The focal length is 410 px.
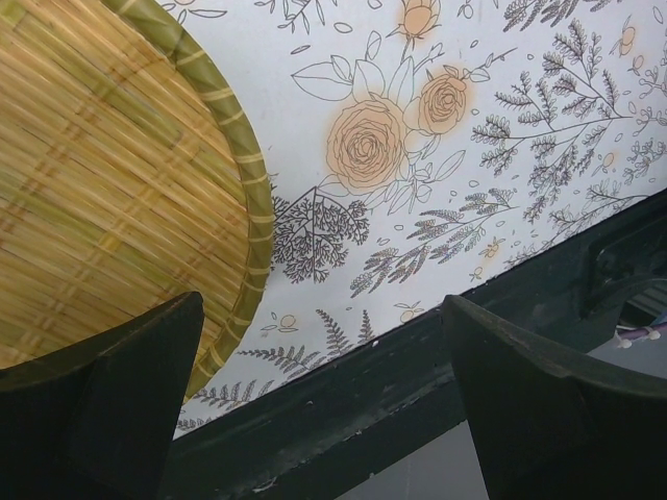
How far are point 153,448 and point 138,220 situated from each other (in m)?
0.074

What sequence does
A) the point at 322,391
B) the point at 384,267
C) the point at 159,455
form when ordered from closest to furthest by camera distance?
1. the point at 159,455
2. the point at 384,267
3. the point at 322,391

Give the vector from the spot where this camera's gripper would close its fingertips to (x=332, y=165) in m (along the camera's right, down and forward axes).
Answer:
(0.005, -0.056, 0.026)

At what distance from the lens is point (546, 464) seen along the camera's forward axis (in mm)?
81

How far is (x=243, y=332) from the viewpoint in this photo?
163 millimetres

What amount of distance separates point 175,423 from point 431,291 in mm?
156

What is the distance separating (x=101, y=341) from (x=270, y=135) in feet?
0.317

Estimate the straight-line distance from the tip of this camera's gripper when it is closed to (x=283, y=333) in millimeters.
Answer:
60

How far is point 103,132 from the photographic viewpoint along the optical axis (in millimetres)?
125

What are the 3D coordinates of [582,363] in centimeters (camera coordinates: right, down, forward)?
(5.4, 2.3, 8.5)

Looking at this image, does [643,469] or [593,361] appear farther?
[593,361]

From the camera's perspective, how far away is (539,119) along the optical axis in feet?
0.695

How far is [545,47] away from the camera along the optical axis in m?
0.194

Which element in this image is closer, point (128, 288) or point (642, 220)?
point (128, 288)

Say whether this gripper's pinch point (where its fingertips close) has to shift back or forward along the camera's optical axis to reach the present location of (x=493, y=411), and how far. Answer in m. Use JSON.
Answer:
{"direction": "back", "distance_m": 0.043}

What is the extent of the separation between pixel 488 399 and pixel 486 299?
15.9 cm

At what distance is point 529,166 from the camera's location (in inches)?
8.80

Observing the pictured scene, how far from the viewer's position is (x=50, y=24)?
106 mm

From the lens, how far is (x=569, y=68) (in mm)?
206

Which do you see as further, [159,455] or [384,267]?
[384,267]

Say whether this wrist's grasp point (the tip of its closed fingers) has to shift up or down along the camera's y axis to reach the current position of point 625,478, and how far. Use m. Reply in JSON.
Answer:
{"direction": "down", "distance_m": 0.017}

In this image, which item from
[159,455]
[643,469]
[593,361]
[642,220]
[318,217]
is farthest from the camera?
[642,220]

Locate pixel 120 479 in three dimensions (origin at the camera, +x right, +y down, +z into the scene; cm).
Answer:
(-4.6, 5.1, 9.1)

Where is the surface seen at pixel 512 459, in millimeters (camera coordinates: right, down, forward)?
(44, 49, 95)

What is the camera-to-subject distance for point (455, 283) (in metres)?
0.239

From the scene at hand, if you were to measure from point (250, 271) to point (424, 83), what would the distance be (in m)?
0.109

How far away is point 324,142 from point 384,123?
2.9 centimetres
